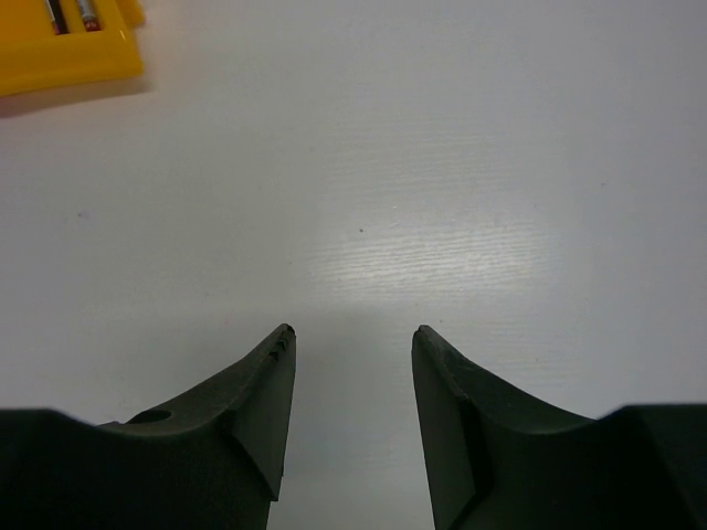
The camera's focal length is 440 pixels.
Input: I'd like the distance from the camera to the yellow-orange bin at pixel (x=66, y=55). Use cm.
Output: Its depth is about 27.6 centimeters.
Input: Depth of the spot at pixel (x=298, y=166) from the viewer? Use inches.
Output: The camera is 12.1 inches from the spot at pixel (x=298, y=166).
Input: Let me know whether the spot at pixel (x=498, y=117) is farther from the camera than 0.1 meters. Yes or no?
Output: Yes
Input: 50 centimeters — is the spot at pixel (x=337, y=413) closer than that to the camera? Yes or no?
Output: Yes
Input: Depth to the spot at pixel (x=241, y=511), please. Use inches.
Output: I'd estimate 3.1 inches.
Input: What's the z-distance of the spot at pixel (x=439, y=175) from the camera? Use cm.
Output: It's about 30.9 centimeters away.
